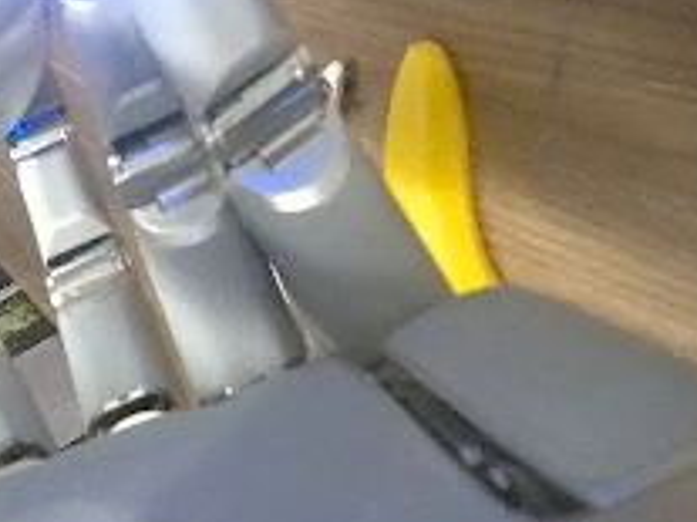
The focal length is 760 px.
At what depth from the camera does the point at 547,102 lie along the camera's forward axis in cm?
30.1

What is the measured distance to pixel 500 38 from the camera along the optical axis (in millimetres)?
300

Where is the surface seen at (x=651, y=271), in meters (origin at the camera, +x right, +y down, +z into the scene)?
(0.097, 0.002, 0.304)

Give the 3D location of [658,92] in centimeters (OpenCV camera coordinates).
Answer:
(9.1, -5.0, 27.6)

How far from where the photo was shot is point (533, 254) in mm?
331

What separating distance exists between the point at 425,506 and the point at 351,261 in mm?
39

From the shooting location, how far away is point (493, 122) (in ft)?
1.039

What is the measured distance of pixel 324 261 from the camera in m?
0.099

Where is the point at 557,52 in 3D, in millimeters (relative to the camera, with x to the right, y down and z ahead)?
(66, -67, 290)

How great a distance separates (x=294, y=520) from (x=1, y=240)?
78.8 centimetres

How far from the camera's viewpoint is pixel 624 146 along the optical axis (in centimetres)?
29.0

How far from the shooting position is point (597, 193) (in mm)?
304

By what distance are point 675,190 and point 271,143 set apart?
0.726 feet

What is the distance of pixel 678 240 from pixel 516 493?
245 millimetres

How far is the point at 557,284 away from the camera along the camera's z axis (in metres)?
0.329

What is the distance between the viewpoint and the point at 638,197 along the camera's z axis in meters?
0.295
